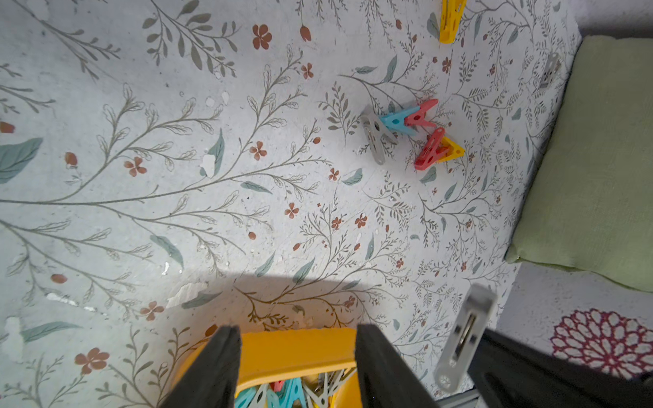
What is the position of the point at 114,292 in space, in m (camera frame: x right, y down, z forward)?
(-0.146, 0.057, 0.176)

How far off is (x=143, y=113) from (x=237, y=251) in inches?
4.68

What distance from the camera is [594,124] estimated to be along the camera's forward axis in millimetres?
493

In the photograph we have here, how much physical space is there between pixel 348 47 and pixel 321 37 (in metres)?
0.029

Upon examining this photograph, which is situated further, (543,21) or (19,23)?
(543,21)

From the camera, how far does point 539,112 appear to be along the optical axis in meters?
0.506

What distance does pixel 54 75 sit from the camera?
0.130 meters

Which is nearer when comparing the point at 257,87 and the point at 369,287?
the point at 257,87

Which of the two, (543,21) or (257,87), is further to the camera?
(543,21)

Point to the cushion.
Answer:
[624,158]

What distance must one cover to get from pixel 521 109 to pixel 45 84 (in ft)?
1.917

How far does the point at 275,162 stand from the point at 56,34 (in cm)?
14.9

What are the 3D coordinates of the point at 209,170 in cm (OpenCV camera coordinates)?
(-8.8, -2.4, 19.2)

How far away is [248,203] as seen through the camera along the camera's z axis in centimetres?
21.8

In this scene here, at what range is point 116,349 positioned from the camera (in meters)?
0.186

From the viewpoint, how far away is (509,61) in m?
0.401

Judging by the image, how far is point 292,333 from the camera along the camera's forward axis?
0.889 ft

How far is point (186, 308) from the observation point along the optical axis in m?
0.210
